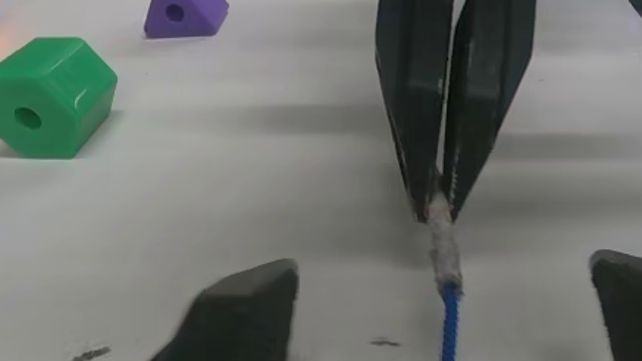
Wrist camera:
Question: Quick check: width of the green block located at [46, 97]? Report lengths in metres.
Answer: It measures about 0.040 metres.

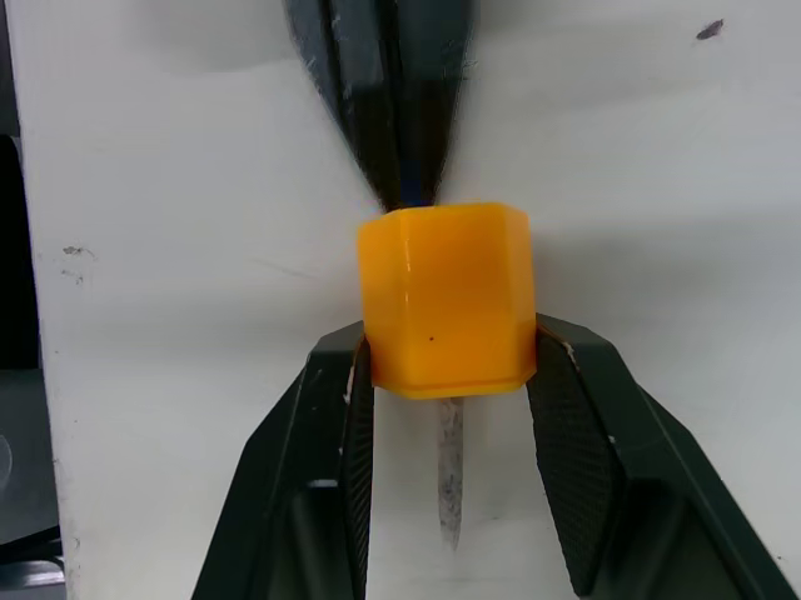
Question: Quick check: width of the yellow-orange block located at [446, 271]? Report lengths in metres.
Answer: It measures about 0.031 metres.

